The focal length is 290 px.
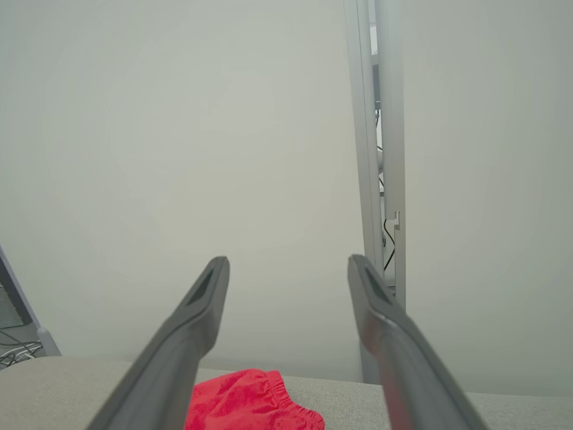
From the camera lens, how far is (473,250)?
49.4 cm

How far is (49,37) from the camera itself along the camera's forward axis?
0.561 m

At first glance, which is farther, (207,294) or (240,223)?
(240,223)

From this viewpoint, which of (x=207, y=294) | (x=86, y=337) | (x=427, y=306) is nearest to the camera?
(x=207, y=294)

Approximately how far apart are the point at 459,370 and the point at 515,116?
47.2 centimetres

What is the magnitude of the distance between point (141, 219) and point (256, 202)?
0.884ft

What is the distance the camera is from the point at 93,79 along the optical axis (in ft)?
1.859

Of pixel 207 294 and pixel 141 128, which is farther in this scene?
pixel 141 128

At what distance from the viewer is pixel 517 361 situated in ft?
1.716

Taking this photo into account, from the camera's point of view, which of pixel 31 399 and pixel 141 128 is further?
pixel 141 128

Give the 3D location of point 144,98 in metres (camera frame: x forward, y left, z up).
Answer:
(0.555, 0.262, 0.214)

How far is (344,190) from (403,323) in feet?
1.497

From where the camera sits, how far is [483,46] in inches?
16.46

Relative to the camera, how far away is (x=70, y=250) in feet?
2.348

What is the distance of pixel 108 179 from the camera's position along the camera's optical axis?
2.054 feet

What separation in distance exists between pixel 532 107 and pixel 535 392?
52.1 centimetres

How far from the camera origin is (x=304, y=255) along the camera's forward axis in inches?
22.43

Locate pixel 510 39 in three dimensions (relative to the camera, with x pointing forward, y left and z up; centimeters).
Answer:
(40.7, -30.3, 23.7)

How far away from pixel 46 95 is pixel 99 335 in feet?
1.984

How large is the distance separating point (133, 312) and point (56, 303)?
0.872 ft

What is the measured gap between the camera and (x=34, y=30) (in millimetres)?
564

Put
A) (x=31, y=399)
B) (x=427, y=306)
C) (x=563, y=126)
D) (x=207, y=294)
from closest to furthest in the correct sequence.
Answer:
(x=207, y=294), (x=31, y=399), (x=563, y=126), (x=427, y=306)

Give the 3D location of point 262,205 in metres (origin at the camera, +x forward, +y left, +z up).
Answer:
(0.561, 0.046, 0.017)
